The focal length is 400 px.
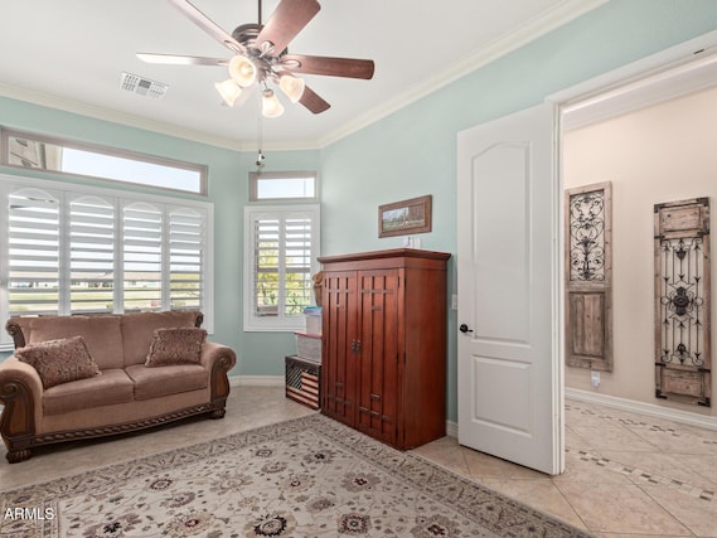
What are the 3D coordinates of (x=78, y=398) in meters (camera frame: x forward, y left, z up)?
(3.23, 2.24, -1.04)

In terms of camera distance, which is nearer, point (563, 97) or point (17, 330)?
point (563, 97)

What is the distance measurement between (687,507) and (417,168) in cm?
317

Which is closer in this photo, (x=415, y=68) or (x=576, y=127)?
(x=415, y=68)

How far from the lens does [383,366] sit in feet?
10.8

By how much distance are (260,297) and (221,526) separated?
3299mm

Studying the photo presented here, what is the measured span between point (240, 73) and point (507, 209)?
2.02 meters

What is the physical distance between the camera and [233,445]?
324cm

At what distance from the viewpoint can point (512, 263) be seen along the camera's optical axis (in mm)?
2914

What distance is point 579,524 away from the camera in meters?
2.13

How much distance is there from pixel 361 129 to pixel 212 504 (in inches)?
152

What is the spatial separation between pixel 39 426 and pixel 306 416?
2.13 metres

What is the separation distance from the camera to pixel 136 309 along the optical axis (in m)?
4.62

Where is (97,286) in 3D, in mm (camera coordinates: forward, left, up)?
(4376, 2827, -192)

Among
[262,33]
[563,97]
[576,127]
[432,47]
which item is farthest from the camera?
[576,127]

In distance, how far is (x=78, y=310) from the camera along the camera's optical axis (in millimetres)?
4282

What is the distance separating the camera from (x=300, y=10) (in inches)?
72.6

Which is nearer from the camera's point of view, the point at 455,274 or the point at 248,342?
the point at 455,274

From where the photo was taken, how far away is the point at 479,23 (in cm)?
291

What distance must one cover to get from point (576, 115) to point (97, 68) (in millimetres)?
4814

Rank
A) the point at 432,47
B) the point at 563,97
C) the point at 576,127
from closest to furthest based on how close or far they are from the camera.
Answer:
the point at 563,97, the point at 432,47, the point at 576,127

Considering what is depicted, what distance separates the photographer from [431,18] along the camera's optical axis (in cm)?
287

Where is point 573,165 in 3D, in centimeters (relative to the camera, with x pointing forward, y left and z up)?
(464, -256, 122)
